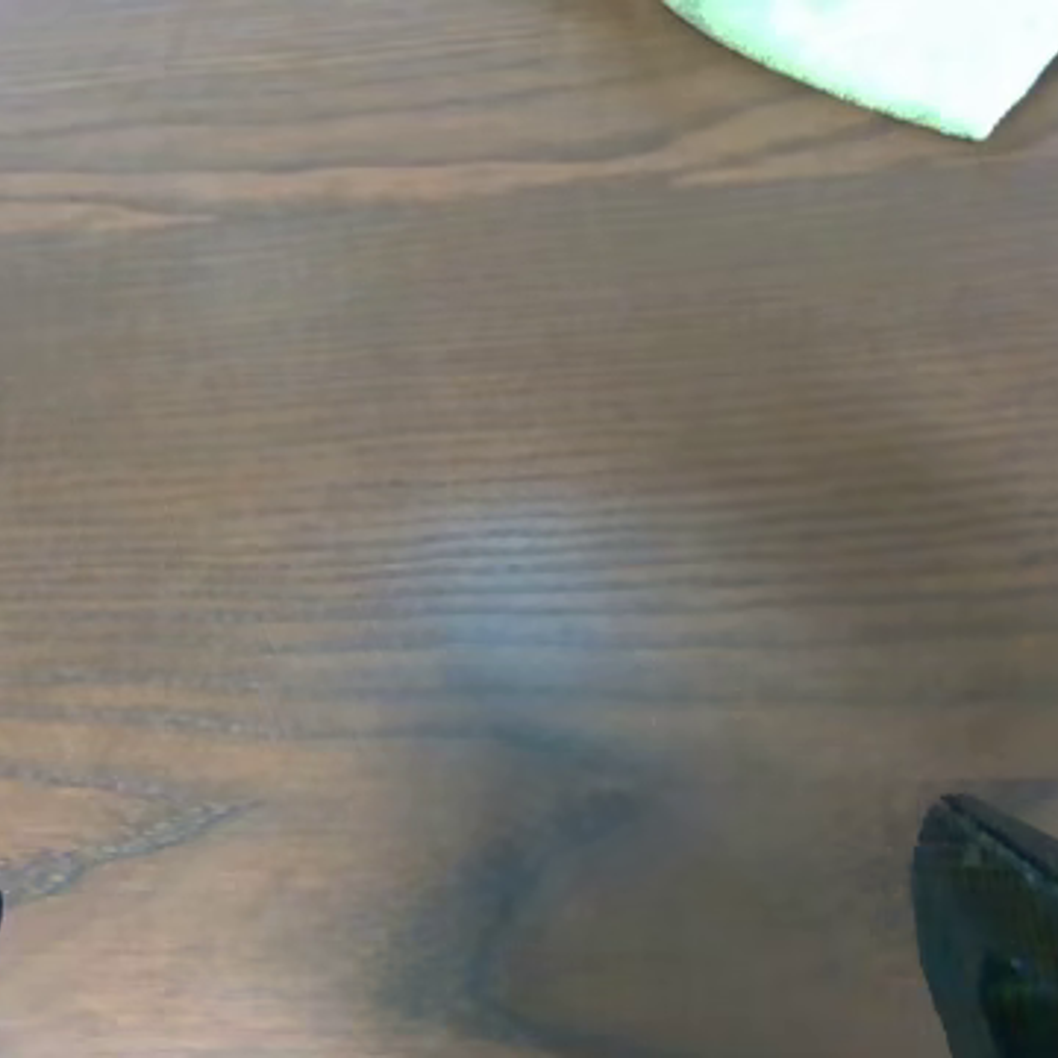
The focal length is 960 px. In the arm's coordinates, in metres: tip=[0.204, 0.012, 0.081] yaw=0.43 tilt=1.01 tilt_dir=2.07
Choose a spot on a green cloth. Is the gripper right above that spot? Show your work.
Green cloth: at (933, 60)
Spot straight below the gripper: (493, 999)
Error right in the picture ~ 0.142 m
Error up in the picture ~ 0.254 m
Picture right, in the arm's axes = (cos(yaw), sin(yaw)) = (cos(0.43), sin(0.43)) = (0.909, 0.417)
Picture up, in the arm's axes = (-sin(yaw), cos(yaw)) = (-0.417, 0.909)
Move = error right * picture right + error up * picture up = 0.142 * (0.909, 0.417) + 0.254 * (-0.417, 0.909) = (0.023, 0.290) m
New position = tip + move = (0.204, 0.012) + (0.023, 0.290) = (0.227, 0.302) m
Length of the move = sqrt(0.023**2 + 0.290**2) = 0.291 m
Lined up (within 0.02 m)? 0.291 >= 0.02, so no
